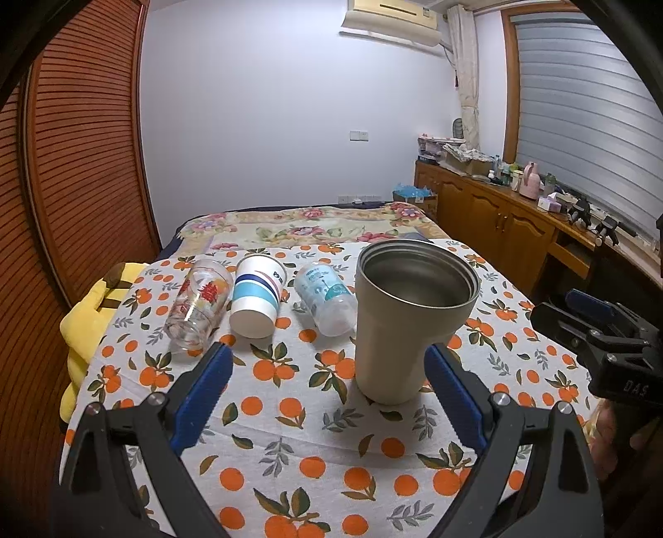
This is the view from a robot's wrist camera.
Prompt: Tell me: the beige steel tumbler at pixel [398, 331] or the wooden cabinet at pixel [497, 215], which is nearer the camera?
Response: the beige steel tumbler

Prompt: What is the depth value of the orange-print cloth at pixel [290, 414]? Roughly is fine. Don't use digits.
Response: eight inches

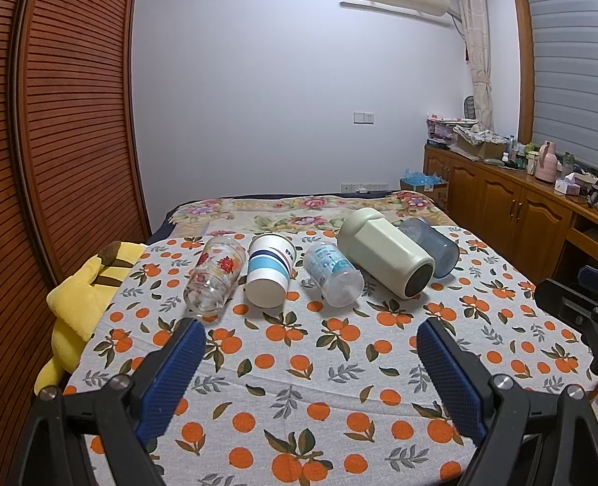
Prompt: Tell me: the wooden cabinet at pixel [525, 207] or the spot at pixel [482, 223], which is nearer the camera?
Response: the wooden cabinet at pixel [525, 207]

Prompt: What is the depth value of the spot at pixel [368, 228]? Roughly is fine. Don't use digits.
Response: sixteen inches

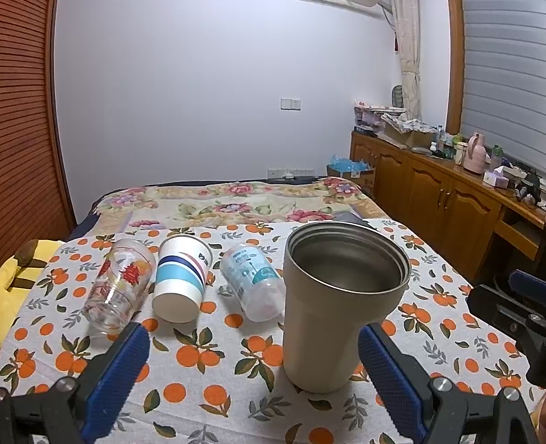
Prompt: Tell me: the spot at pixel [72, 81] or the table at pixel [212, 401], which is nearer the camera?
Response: the table at pixel [212, 401]

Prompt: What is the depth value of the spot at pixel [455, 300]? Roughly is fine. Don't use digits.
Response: thirteen inches

